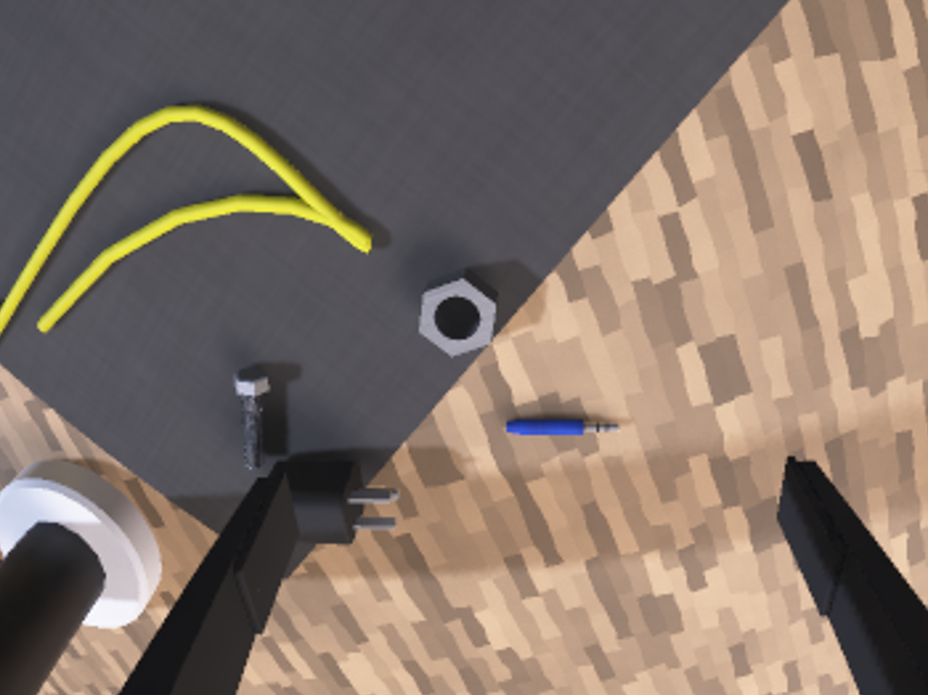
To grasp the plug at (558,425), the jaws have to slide right.
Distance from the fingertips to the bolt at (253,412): 20.9 cm.
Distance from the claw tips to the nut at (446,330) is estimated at 17.1 cm.
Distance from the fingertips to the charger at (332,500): 18.7 cm.
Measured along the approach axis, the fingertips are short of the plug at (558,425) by 16.2 cm.
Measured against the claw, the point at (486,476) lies left.
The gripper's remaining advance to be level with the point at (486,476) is 16.8 cm.
